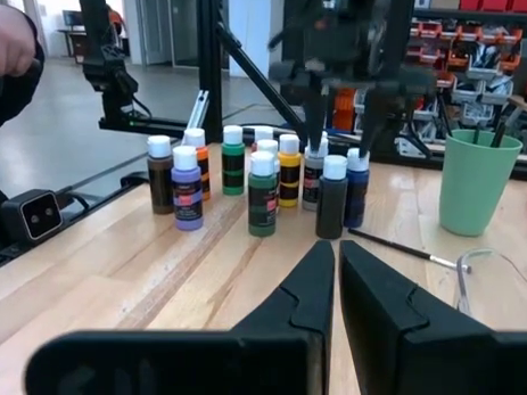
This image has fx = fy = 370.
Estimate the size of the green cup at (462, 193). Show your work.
Real span: about 13.7 cm
Endpoints: (448, 229), (488, 132)
Span in pixels = sqrt((488 - 448)^2 + (229 - 132)^2) = 105 px
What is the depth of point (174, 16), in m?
5.23
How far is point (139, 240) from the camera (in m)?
0.42
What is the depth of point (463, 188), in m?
0.45
